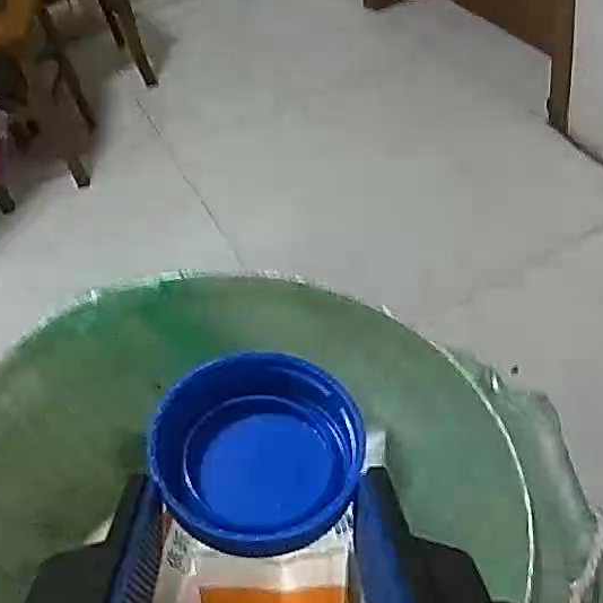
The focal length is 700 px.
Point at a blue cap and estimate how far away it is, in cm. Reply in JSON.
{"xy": [258, 440], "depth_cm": 12.9}
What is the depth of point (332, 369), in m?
0.301
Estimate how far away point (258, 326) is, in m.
0.304
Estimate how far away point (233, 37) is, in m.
1.896
